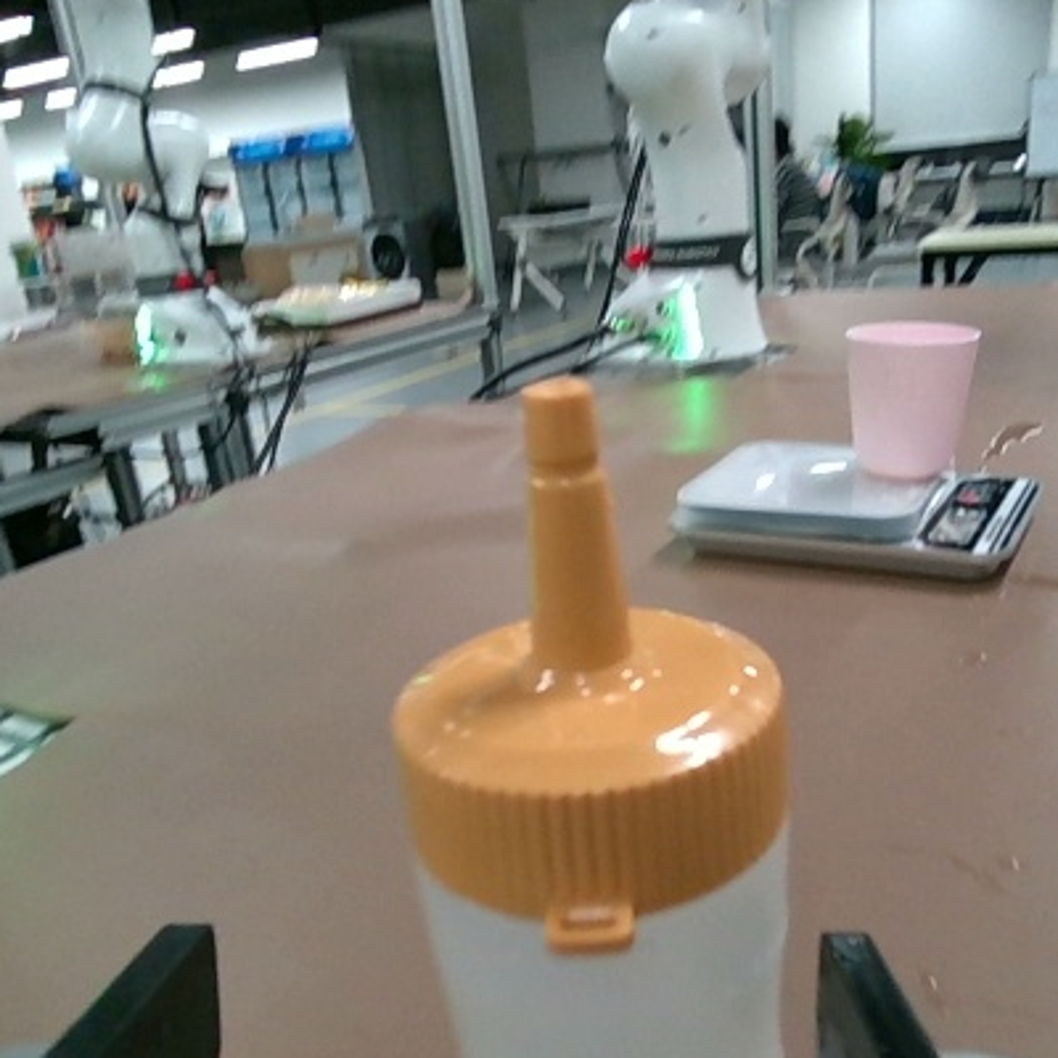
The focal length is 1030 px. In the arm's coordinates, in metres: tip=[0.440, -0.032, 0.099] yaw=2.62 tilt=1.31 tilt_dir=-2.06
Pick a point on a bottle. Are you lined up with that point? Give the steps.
Bottle: pixel (601, 1001)
Where the gripper would land if lowered vertically: (526, 951)
Offset right in the picture ≈ 0.012 m
Offset up in the picture ≈ -0.025 m
Picture right, in the arm's axes = (cos(yaw), sin(yaw)) = (cos(2.62), sin(2.62)) = (-0.867, 0.498)
Picture up, in the arm's axes = (-sin(yaw), cos(yaw)) = (-0.498, -0.867)
Move = offset right · picture right + offset up · picture up = 0.012 · (-0.867, 0.498) + (-0.025) · (-0.498, -0.867) = (0.002, 0.028) m
Target = tip + move = (0.440, -0.032) + (0.002, 0.028) = (0.442, -0.004) m
Length of the move = √(0.002² + 0.028²) = 0.028 m
Lined up (within 0.02 m)? 0.028 ≥ 0.02, so no
